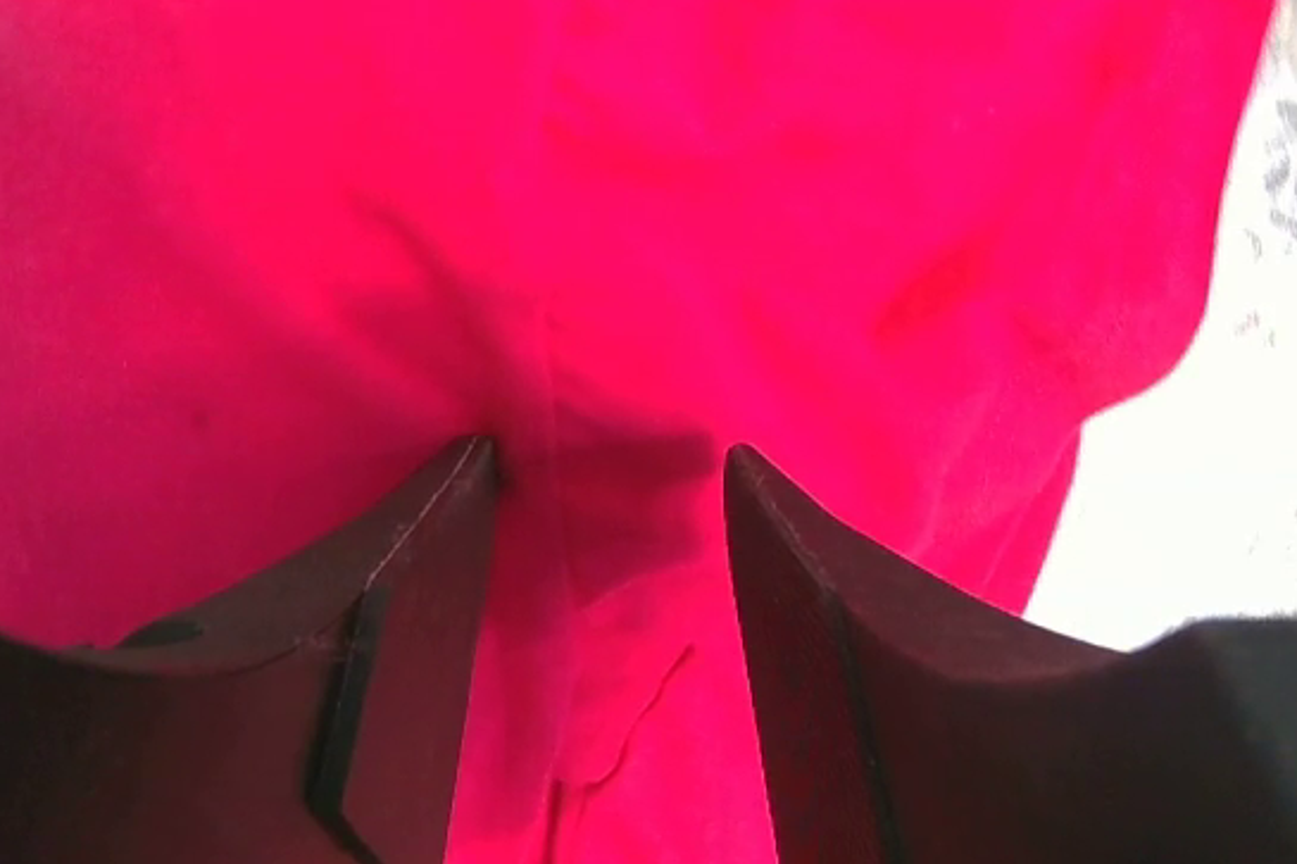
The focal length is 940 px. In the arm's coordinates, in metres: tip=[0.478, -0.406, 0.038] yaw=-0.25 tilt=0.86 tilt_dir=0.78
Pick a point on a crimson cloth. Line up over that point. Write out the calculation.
Crimson cloth: pixel (624, 124)
Going straight down, the gripper lands at: (586, 454)
Offset right in the picture ≈ 0.007 m
Offset up in the picture ≈ 0.052 m
Picture right, in the arm's axes = (cos(yaw), sin(yaw)) = (cos(-0.25), sin(-0.25)) = (0.969, -0.247)
Picture up, in the arm's axes = (-sin(yaw), cos(yaw)) = (0.247, 0.969)
Move = offset right * picture right + offset up * picture up = 0.007 * (0.969, -0.247) + 0.052 * (0.247, 0.969) = (0.020, 0.049) m
Target = tip + move = (0.478, -0.406) + (0.020, 0.049) = (0.498, -0.357) m
Length of the move = sqrt(0.020^2 + 0.049^2) = 0.053 m
Lined up before the move (within 0.02 m)? 0.053 >= 0.02, so no
